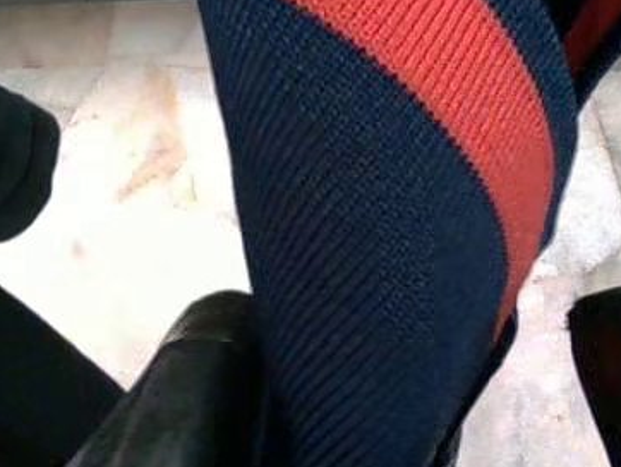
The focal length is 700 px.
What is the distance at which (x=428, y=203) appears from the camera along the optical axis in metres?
0.063

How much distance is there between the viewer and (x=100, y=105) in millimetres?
1068

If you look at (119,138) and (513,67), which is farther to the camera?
(119,138)

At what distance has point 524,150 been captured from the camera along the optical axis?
0.066 m

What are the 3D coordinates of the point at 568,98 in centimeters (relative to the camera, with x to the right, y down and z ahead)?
(2.5, -1.3, 6.7)

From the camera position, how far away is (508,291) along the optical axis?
7.2 centimetres

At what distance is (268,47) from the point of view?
0.064m

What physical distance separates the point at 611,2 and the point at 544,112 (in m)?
0.023

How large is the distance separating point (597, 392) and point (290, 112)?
60 millimetres

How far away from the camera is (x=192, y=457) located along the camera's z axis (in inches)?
2.41

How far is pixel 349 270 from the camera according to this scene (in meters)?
0.063

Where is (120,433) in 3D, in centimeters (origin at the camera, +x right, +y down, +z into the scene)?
(-1.8, 1.9, 6.4)

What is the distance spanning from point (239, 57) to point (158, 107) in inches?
40.53

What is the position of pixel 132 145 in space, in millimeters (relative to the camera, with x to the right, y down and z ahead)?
(-262, -131, 1031)

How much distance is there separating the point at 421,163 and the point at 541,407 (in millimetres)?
813

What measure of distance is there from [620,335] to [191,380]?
54mm

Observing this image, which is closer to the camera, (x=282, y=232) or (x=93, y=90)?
(x=282, y=232)

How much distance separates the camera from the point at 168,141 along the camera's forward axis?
1.027 metres

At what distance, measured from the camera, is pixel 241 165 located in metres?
0.068
